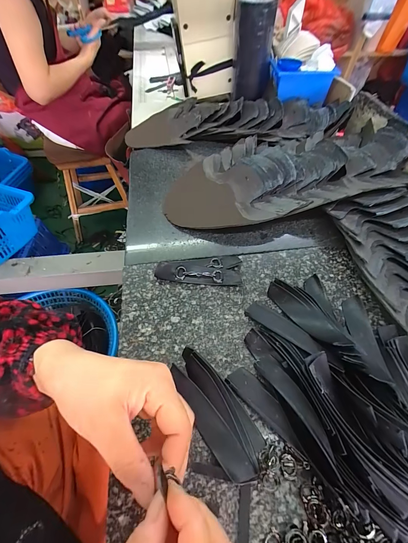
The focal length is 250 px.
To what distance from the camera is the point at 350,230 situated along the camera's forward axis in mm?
377

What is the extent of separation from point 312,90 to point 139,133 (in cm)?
46.6

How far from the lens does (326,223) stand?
0.432 metres

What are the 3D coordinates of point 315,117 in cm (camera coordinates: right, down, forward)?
(26.0, -36.1, 59.0)

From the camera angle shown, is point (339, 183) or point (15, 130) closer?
point (339, 183)

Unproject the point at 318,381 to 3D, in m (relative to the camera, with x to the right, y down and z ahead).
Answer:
(0.106, 0.103, 0.235)

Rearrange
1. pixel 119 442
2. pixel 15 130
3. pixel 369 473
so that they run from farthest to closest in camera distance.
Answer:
pixel 15 130, pixel 369 473, pixel 119 442

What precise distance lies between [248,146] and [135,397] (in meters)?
0.506

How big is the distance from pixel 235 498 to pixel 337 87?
87.1 cm

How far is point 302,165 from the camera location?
1.532 ft

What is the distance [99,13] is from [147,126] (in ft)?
2.711

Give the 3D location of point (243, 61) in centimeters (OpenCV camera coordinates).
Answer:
(9.9, -52.5, 63.0)

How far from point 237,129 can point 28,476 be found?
70.3 centimetres

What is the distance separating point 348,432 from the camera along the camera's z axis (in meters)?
0.213

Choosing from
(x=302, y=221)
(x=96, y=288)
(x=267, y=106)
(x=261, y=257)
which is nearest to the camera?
(x=261, y=257)

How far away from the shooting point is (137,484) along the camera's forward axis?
15.8cm

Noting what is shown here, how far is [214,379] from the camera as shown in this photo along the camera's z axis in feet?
0.878

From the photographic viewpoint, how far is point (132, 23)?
1204 mm

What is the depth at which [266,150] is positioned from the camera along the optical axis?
48.1 cm

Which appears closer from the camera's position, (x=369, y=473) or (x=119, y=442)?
(x=119, y=442)

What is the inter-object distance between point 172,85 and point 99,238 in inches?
33.12

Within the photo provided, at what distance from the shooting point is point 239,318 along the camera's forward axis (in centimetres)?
32.7

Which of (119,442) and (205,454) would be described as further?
(205,454)
